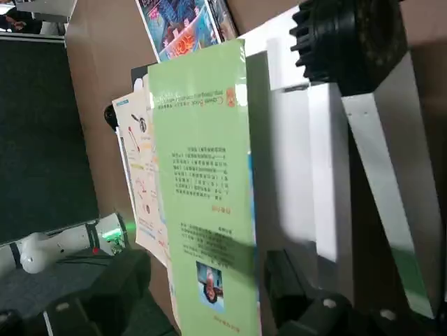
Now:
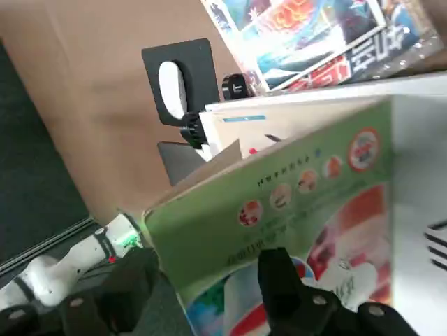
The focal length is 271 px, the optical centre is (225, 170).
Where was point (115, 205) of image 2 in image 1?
[113, 205]
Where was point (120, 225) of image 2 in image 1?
[110, 221]
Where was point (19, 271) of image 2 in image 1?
hidden
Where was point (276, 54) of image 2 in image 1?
hidden
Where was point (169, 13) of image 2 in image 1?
[143, 43]
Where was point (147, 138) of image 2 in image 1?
hidden
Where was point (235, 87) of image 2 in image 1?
hidden
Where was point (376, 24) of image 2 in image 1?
hidden
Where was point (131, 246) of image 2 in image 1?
[114, 242]
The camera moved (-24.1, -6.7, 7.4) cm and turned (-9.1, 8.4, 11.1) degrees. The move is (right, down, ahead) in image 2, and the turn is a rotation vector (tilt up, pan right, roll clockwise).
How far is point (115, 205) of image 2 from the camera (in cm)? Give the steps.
Same point in image 1: (113, 205)
Lens distortion: small
Corrected for the turn = (113, 205) rotated by (9.1, -8.4, -11.1) degrees = (71, 189)
Parallax in x = 71 - 115 = -44 px
Pixels from centre = 71 - 225 = -154 px
Depth = (focal length * move right - pixels from centre * move ahead) / parallax = (271 * (-24.1) - (-154) * 7.4) / (-44) = (-6531.1 - (-1139.6)) / (-44) = -5391.5 / (-44) = 122.5 cm
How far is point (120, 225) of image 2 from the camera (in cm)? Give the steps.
Same point in image 1: (110, 221)
Lens distortion: small
Corrected for the turn = (110, 221) rotated by (9.1, -8.4, -11.1) degrees = (72, 206)
Parallax in x = 72 - 120 = -48 px
Pixels from centre = 72 - 225 = -153 px
Depth = (focal length * move right - pixels from centre * move ahead) / parallax = (271 * (-24.1) - (-153) * 7.4) / (-48) = (-6531.1 - (-1132.2)) / (-48) = -5398.9 / (-48) = 112.5 cm
